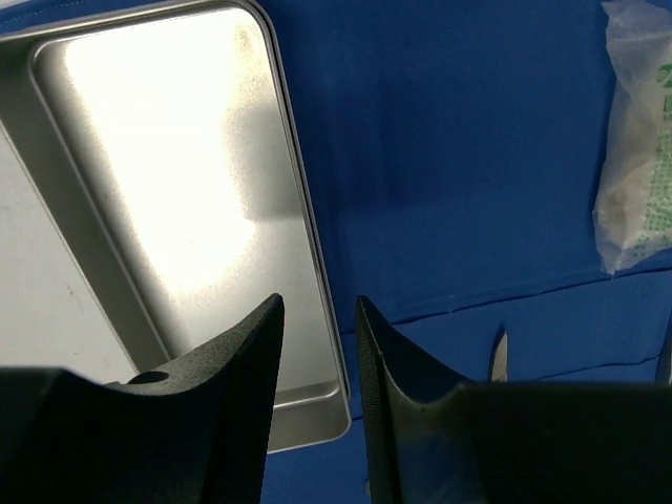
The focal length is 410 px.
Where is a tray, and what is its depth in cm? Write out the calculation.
Position in the image: (145, 116)
Edges: (73, 257), (309, 207)
Span in pixels = √((309 − 73)² + (257 − 207)²) = 241 px
Actual span ≈ 9.6 cm
Distance from the camera = focal length × actual span ÷ span in pixels = 410 × 9.6 ÷ 241 = 16.3 cm
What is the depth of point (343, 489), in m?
0.282
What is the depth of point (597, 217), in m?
0.190
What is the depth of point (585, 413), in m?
0.032
